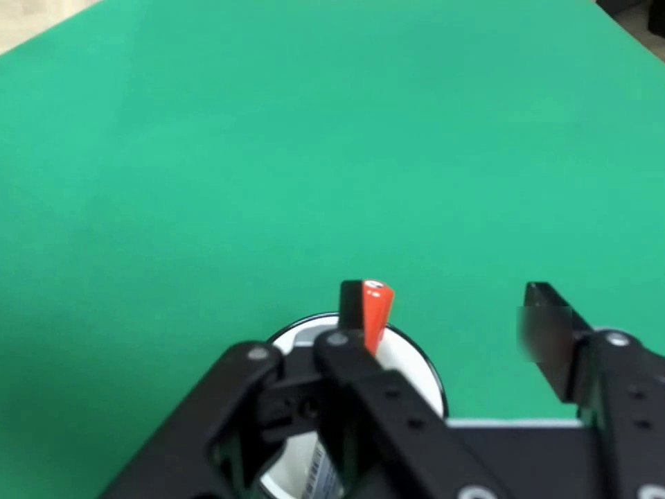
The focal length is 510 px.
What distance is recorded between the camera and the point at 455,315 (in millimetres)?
350

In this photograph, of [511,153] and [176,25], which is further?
[176,25]

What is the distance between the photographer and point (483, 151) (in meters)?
0.438

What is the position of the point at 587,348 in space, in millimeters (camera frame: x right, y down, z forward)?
(63, 25, 124)

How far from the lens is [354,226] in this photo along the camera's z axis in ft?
1.253

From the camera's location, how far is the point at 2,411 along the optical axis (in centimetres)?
29.0

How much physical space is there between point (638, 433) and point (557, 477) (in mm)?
15

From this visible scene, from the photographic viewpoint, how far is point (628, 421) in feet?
0.280

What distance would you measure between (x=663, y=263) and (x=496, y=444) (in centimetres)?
38.1

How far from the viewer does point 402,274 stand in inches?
14.33

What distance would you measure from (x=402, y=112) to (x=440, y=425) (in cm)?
40.0

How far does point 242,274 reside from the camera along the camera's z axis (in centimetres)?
35.1

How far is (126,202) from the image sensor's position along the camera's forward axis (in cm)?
37.1

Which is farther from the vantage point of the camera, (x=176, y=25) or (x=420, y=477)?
(x=176, y=25)

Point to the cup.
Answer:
(411, 362)

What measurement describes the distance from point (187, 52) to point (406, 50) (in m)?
0.208

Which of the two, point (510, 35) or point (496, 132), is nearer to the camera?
point (496, 132)

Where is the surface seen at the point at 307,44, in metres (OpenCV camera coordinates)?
(-0.024, -0.198, 0.492)
